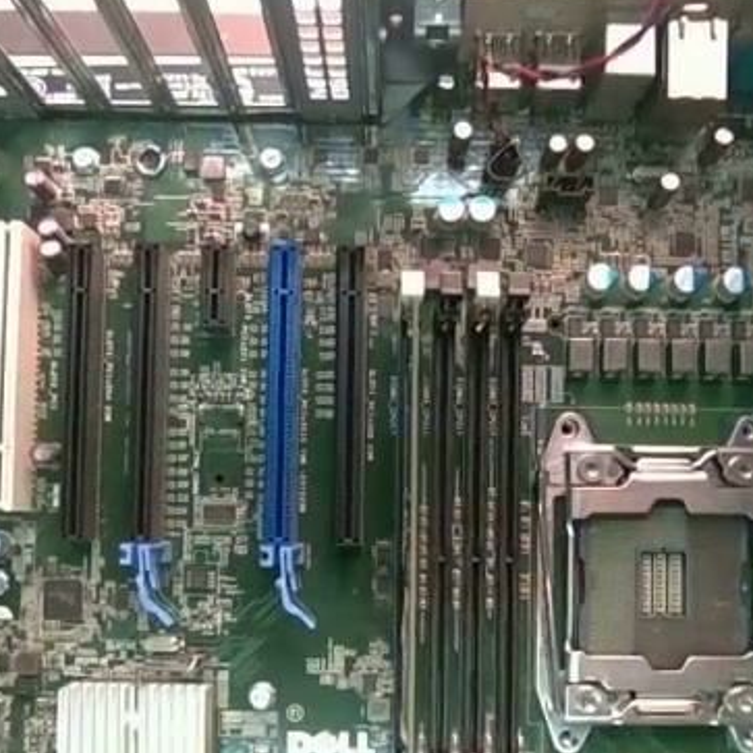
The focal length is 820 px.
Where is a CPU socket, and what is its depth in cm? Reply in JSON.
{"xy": [664, 621], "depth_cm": 24.7}
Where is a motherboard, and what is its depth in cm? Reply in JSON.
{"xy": [507, 451], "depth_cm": 25.0}
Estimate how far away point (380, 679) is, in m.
0.25
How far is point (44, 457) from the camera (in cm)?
24.1
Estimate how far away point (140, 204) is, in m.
0.26
